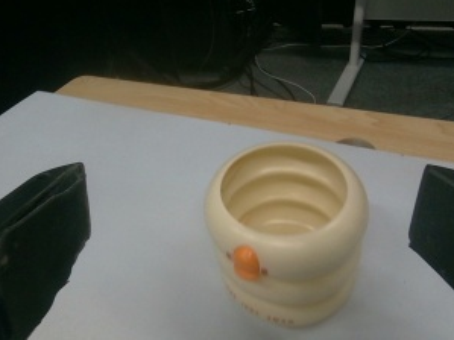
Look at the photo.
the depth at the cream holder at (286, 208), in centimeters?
The camera is 25.9 cm from the cream holder at (286, 208).
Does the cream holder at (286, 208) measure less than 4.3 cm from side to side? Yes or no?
No
